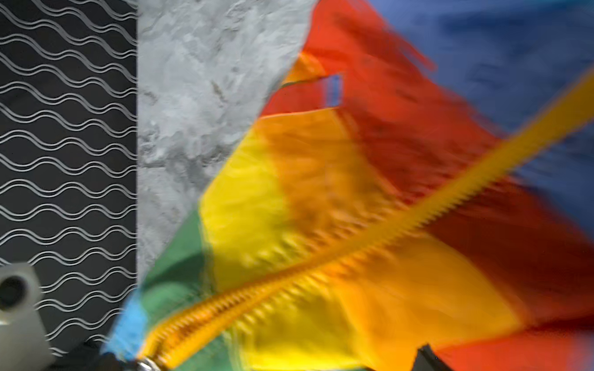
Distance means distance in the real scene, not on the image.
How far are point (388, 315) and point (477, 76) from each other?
0.399 feet

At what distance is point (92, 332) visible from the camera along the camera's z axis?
1.775 feet

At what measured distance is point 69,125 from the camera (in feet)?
1.785

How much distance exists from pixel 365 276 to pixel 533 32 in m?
0.133

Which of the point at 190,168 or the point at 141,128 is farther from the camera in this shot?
the point at 141,128

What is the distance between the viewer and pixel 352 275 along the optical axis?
150mm

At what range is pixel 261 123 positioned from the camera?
9.13 inches

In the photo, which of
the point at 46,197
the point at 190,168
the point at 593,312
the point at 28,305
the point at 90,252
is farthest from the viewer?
the point at 90,252

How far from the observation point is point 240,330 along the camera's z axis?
152mm

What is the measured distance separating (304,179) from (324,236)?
0.144 ft

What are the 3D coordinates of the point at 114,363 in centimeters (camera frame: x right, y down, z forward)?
(-5.4, 5.0, 8.1)

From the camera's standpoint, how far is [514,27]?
158 millimetres

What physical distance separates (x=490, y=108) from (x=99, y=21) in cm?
73.8

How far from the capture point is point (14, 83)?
1.597 ft

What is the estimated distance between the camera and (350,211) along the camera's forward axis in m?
0.168

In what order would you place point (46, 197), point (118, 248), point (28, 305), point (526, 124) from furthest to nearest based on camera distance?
point (118, 248)
point (46, 197)
point (28, 305)
point (526, 124)

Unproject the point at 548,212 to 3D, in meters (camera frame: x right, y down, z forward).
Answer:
(0.114, 0.012, 0.149)

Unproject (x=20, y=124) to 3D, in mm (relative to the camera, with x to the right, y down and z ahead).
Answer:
(-495, -101, 486)

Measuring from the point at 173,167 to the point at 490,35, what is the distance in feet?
1.408

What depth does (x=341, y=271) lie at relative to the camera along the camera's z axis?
15.3cm

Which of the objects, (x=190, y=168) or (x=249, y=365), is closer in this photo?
(x=249, y=365)

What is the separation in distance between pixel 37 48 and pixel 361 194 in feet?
2.194
